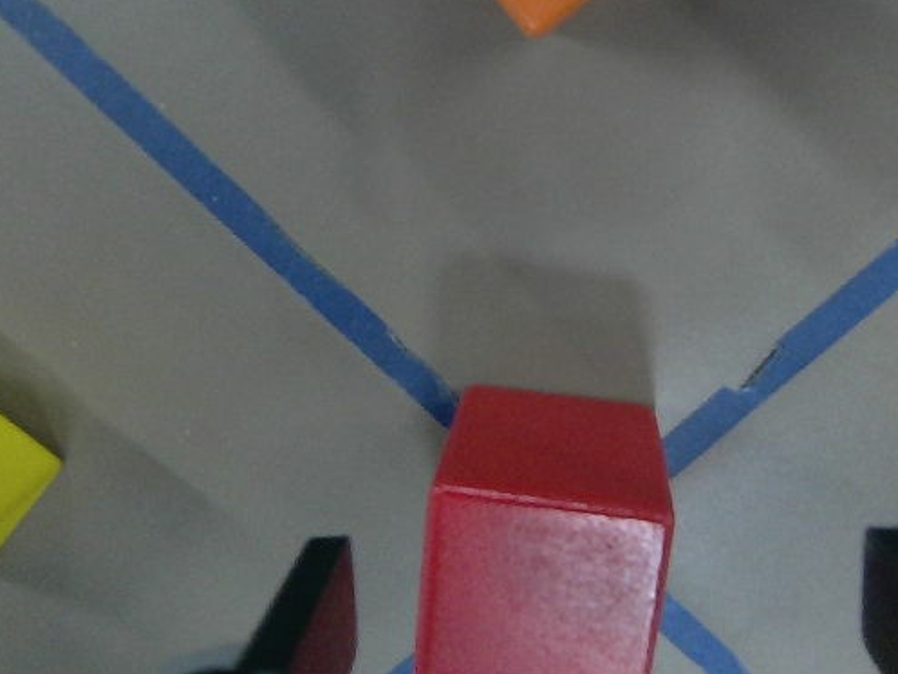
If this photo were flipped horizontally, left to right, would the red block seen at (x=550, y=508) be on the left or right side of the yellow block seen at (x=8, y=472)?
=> Left
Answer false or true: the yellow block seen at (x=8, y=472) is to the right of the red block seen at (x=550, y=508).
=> False
